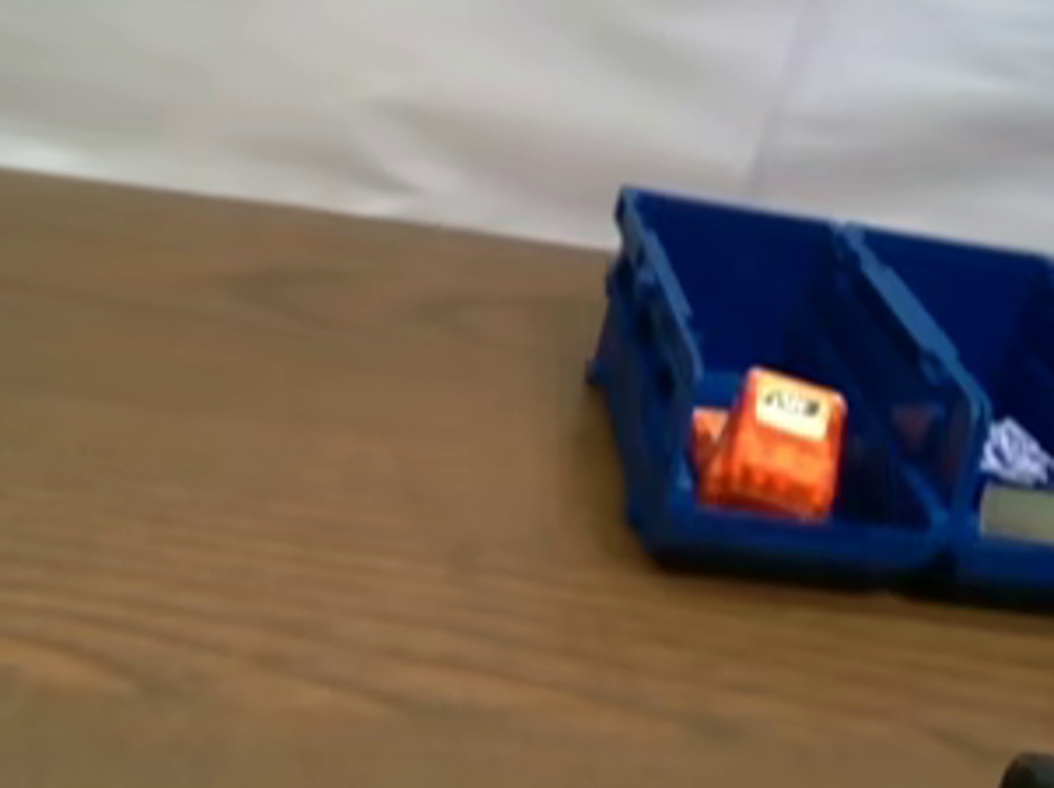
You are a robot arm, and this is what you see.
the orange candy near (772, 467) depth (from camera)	15 in
